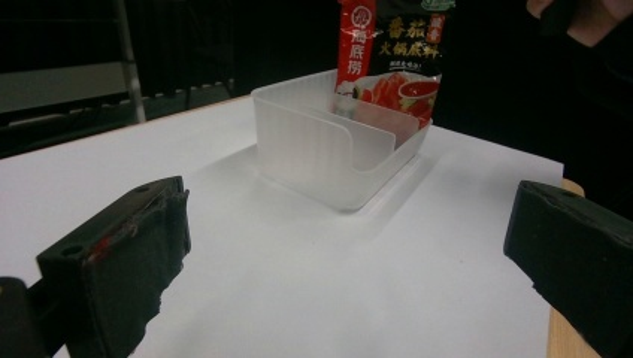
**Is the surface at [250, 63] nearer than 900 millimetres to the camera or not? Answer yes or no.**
No

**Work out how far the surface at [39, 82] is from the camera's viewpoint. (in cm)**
138.2

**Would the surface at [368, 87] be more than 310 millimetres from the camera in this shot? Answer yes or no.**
Yes

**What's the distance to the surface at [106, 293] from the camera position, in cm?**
5.9

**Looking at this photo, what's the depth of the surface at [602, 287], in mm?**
66

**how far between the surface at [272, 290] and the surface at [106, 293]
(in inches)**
7.4

